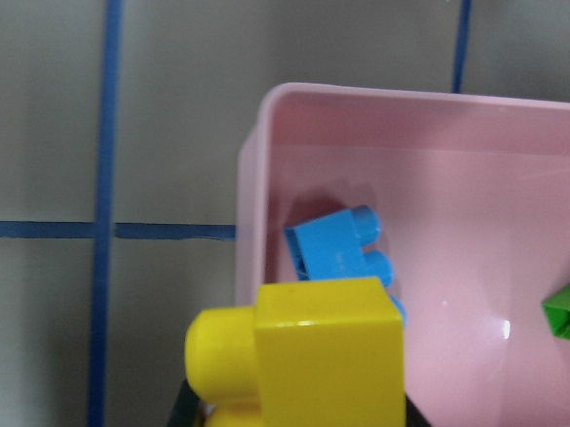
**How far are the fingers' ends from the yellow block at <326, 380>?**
It's 4.4 centimetres.

